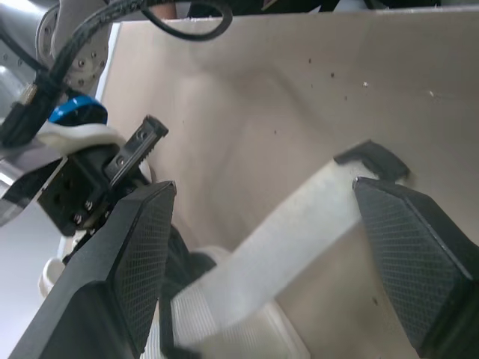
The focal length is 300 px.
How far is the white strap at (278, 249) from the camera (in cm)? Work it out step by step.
Real span: about 9.7 cm
Opposite edges: (175, 340), (368, 171)
Span in the image = sqrt((368 - 175)^2 + (340 - 171)^2) = 257 px
Distance = focal length * real span / span in the image = 300 * 9.7 / 257 = 11.3 cm
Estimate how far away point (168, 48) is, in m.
0.32
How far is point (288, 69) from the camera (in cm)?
15.8
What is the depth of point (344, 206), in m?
0.11
